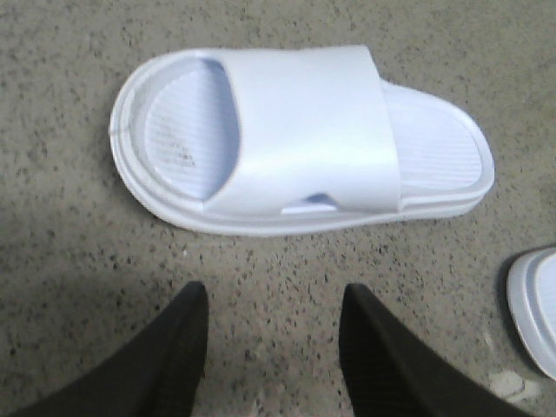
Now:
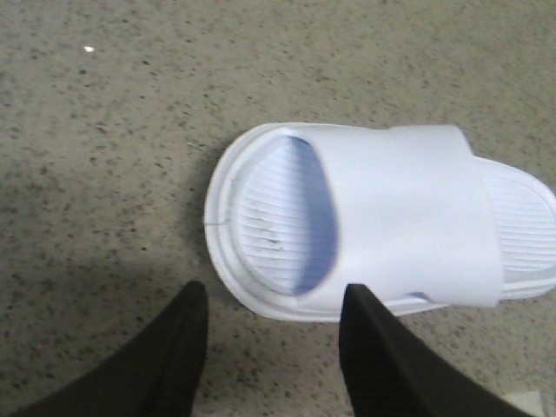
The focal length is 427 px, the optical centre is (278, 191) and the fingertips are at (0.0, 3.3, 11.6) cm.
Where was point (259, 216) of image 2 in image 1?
[169, 132]
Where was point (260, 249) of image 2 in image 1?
[169, 161]
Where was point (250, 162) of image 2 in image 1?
[159, 79]
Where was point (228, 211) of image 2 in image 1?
[130, 118]
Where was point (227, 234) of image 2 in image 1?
[129, 140]
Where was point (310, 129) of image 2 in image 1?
[223, 51]
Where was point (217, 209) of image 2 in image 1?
[120, 118]
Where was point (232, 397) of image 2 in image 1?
[146, 304]
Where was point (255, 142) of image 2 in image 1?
[165, 60]
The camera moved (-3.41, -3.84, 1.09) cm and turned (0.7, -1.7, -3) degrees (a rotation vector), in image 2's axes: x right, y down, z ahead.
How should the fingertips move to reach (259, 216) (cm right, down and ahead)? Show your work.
In image 1: (169, 132)
Lens distortion: small
With the camera's turn undone = (169, 132) rotated by (-0.7, 1.7, 3) degrees = (186, 132)
Parallax in y = 132 - 216 = -84 px
Pixels from centre = 132 - 191 = -59 px
Depth = (focal length × move down - pixels from centre × move ahead) / parallax = (427 × (-3.84) - (-59) × 1.09) / (-84) = (-1639.68 - (-64.31)) / (-84) = -1575.37 / (-84) = 18.8 cm
Right of the camera = (x - centre x) × depth / focal length = (259 - 278) × 18.8 / 427 = -0.8 cm
Down from the camera = (y - centre y) × depth / focal length = (216 - 191) × 18.8 / 427 = 1.1 cm
Offset = (right, down, depth) - fingertips = (-0.8, 1.1, 18.8) - (0.0, 3.3, 11.6) = (-0.8, -2.2, 7.2) cm
Between the fingers? no
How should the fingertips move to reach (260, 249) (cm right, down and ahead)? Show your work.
In image 1: (169, 161)
Lens distortion: small
With the camera's turn undone = (169, 161) rotated by (-0.7, 1.7, 3) degrees = (184, 161)
Parallax in y = 161 - 249 = -88 px
Pixels from centre = 161 - 191 = -30 px
Depth = (focal length × move down - pixels from centre × move ahead) / parallax = (427 × (-3.84) - (-30) × 1.09) / (-88) = (-1639.68 - (-32.7)) / (-88) = -1606.98 / (-88) = 18.3 cm
Right of the camera = (x - centre x) × depth / focal length = (260 - 278) × 18.3 / 427 = -0.8 cm
Down from the camera = (y - centre y) × depth / focal length = (249 - 191) × 18.3 / 427 = 2.5 cm
Offset = (right, down, depth) - fingertips = (-0.8, 2.5, 18.3) - (0.0, 3.3, 11.6) = (-0.8, -0.8, 6.7) cm
Between the fingers? no
